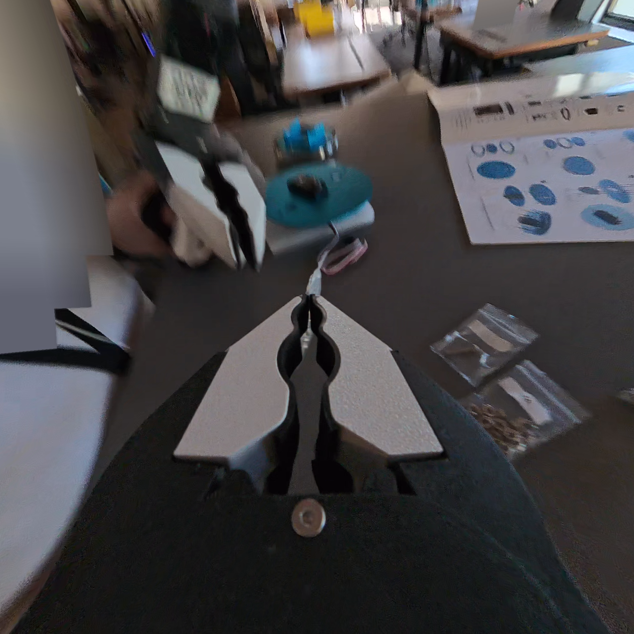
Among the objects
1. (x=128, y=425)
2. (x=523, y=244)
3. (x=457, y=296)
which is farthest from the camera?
(x=523, y=244)

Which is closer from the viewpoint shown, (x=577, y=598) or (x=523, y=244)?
(x=577, y=598)

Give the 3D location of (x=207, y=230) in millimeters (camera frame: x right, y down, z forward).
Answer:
(-66, -52, 167)

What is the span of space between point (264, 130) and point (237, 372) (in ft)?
1.78

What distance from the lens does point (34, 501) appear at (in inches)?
6.10

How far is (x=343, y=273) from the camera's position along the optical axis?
0.867 feet

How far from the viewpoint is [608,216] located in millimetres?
266

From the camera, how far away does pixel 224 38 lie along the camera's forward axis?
0.19m

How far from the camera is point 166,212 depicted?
19.5 centimetres

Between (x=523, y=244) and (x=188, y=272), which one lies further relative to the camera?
(x=188, y=272)

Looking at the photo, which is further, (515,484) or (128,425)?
(128,425)

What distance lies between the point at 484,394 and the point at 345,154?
36.6 centimetres

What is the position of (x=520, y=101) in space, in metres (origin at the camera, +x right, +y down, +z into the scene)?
(0.281, -0.298, 0.400)

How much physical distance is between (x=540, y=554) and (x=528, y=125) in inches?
19.44

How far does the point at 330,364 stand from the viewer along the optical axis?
101 millimetres

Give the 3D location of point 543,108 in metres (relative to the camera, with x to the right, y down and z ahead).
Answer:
(0.297, -0.274, 0.381)

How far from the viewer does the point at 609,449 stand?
15.5 centimetres

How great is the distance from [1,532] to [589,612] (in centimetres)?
23.7

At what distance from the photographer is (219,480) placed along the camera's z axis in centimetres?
5.9

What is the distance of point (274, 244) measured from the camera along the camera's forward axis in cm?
28.9

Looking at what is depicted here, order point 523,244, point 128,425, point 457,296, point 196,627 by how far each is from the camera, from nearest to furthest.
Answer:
point 196,627 → point 128,425 → point 457,296 → point 523,244

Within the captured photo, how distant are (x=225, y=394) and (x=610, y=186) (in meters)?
0.41

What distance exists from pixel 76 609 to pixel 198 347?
208mm
